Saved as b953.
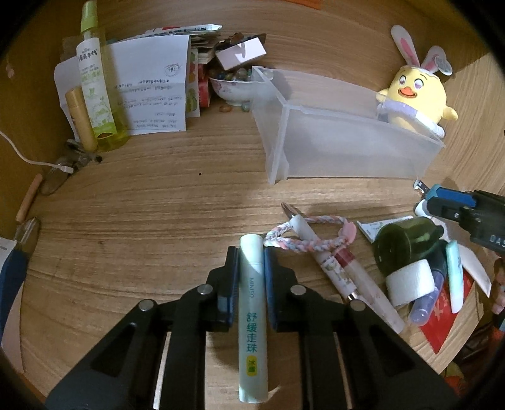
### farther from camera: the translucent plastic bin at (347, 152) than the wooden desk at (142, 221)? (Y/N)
Y

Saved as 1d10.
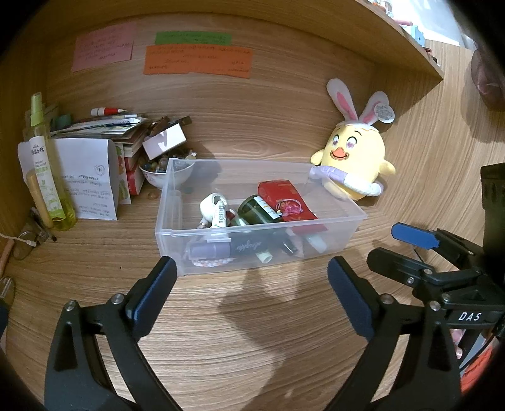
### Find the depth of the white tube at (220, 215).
226 millimeters

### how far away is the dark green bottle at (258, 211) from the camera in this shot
253 millimeters

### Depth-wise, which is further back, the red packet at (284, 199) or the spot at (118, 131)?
the red packet at (284, 199)

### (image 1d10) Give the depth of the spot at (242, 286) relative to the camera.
210 millimeters

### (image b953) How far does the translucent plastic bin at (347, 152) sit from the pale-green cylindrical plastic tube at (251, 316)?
161 millimeters

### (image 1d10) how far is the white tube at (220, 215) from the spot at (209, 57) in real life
297 millimeters

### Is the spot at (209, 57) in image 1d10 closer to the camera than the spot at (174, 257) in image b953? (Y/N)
N

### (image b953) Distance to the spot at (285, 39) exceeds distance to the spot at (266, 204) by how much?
101 millimeters

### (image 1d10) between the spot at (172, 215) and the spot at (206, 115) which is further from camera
the spot at (206, 115)

